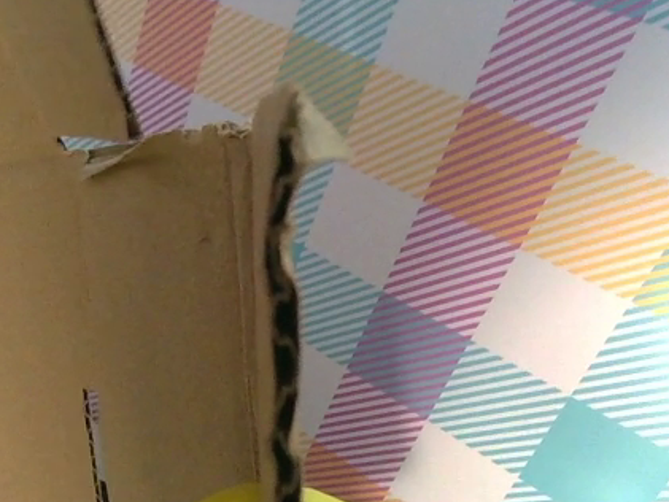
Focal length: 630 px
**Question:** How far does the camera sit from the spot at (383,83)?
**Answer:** Maybe 54.1 cm.

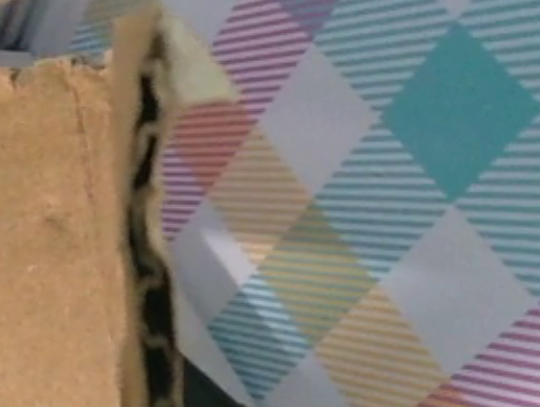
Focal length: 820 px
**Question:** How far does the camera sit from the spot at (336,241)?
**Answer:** Maybe 65.7 cm.

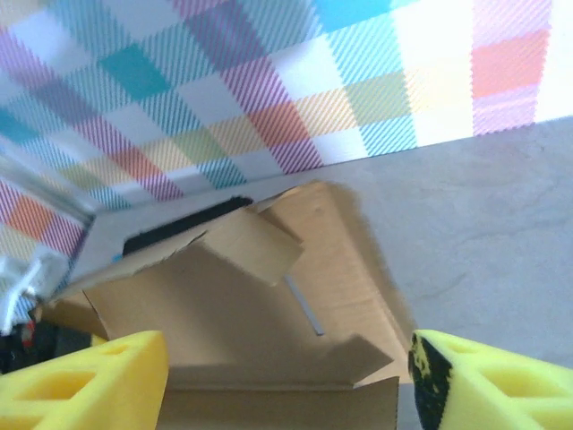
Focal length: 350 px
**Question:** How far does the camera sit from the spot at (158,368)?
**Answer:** Maybe 8.6 cm.

